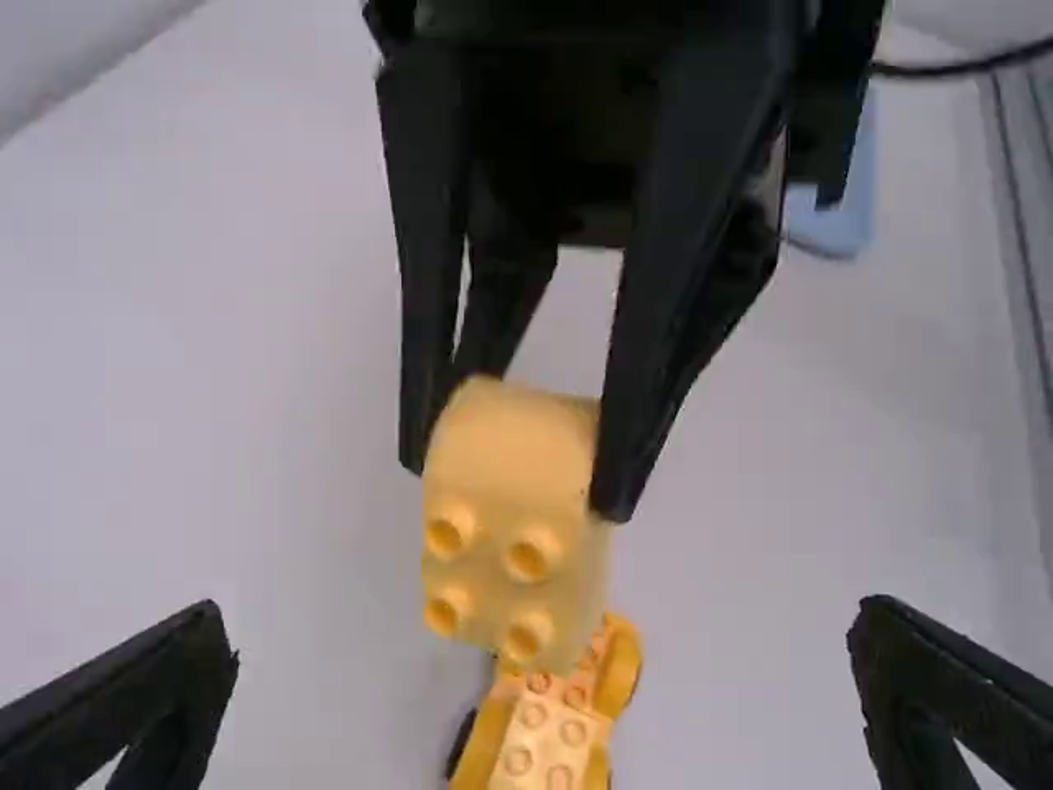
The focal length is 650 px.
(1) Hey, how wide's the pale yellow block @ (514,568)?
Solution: 33mm
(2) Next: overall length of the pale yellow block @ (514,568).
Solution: 49mm
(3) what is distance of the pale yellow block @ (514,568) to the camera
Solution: 109mm
